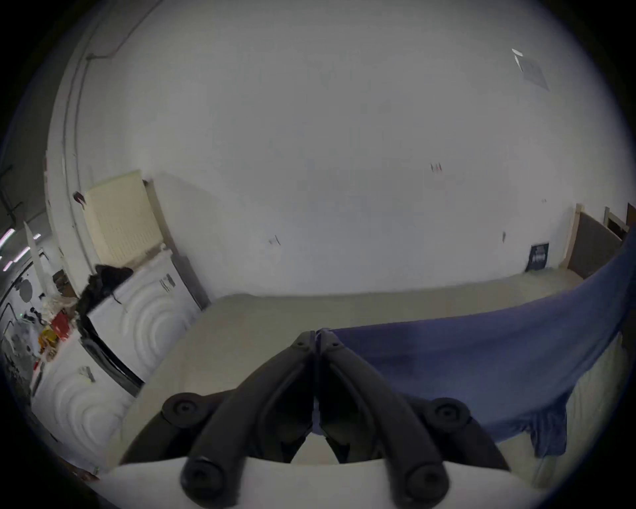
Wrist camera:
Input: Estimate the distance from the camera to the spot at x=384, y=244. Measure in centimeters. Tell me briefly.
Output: Roughly 66.3 cm.
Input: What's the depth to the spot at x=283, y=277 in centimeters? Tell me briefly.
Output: 84.0 cm, roughly.
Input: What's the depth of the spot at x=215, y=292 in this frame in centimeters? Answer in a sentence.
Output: The camera is 102.7 cm from the spot at x=215, y=292.
